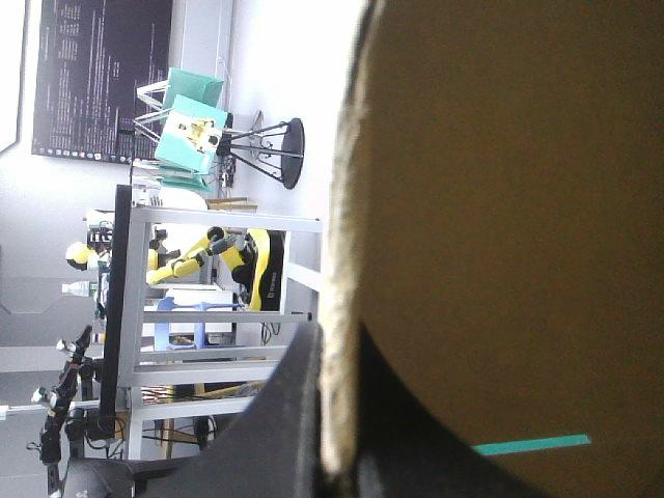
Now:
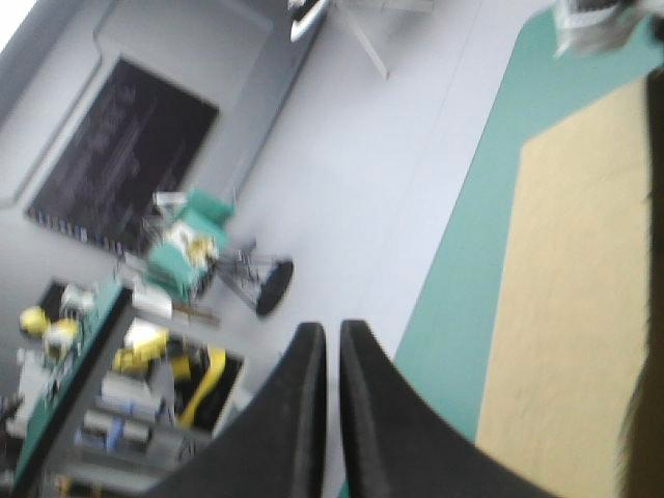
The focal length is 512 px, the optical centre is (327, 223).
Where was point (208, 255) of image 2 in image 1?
[212, 138]
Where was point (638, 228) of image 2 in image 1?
out of view
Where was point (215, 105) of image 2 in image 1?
out of view
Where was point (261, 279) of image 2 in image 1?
[275, 147]
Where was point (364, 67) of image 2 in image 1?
out of view
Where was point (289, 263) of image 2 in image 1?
[296, 121]
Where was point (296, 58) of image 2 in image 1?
out of view
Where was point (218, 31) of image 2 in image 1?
out of view
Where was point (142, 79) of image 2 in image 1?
out of view
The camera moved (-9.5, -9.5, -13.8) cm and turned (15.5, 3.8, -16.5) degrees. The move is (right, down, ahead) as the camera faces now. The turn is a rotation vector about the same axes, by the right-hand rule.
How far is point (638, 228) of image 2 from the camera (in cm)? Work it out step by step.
Match in image 1: out of view, so can't triangulate
Depth ≈ 41.5 cm
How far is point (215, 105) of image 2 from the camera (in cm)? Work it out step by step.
Match in image 1: out of view, so can't triangulate
Depth ≈ 472.2 cm
